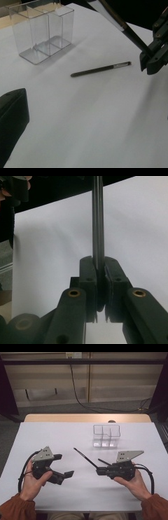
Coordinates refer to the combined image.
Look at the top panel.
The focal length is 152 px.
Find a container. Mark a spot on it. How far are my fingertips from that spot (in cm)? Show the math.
Where the fingertips would meet: at (96, 94), depth ≈ 11.4 cm
Container: at (40, 31), depth ≈ 28.4 cm
Ahead = object depth − fingertip depth = 28.4 − 11.4 = 17.0 cm
Right of the fingertips ≈ -9.1 cm
Down from the fingertips ≈ -10.6 cm
Straight-line distance = √(ahead² + right² + down²) = √(17.0² + (-9.1)² + (-10.6)²) = 22.0 cm
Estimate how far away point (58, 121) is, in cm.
23.6
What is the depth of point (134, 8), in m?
0.848
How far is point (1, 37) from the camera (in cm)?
37.9
